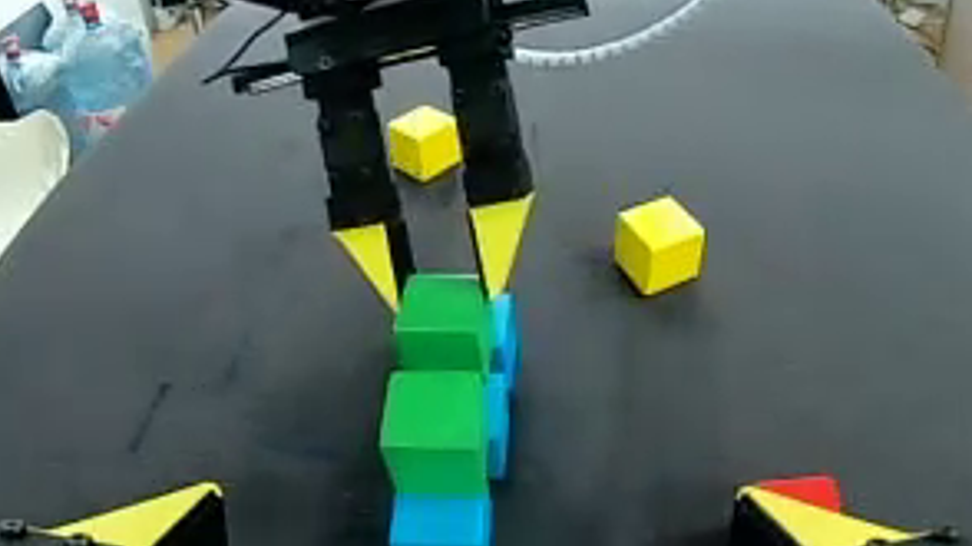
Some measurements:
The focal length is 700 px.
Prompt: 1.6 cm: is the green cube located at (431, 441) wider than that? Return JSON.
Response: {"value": true}

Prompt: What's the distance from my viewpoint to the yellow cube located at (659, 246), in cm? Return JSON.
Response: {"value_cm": 30.7}

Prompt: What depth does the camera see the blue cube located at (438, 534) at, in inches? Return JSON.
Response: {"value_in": 8.3}

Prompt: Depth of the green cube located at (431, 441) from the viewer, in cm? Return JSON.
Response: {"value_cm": 20.6}

